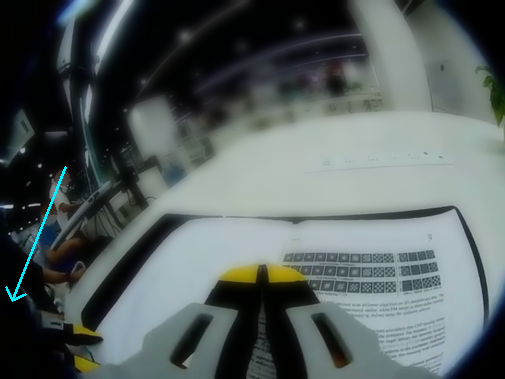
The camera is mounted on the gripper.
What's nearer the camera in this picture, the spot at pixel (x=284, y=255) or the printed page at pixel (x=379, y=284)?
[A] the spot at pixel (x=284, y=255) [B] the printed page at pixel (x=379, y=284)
B
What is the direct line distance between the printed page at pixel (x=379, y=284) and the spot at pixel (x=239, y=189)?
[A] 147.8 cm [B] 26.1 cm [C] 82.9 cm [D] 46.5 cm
B
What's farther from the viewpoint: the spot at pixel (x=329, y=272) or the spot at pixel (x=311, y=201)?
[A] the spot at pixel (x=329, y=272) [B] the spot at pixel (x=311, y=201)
B
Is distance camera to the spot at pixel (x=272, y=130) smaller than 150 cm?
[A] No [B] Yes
B
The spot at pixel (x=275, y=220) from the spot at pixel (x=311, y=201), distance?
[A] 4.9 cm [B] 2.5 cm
A
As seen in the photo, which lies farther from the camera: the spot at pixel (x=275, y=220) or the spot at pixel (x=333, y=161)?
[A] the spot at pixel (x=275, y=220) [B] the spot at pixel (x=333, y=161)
B
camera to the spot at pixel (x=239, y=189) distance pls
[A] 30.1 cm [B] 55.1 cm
A
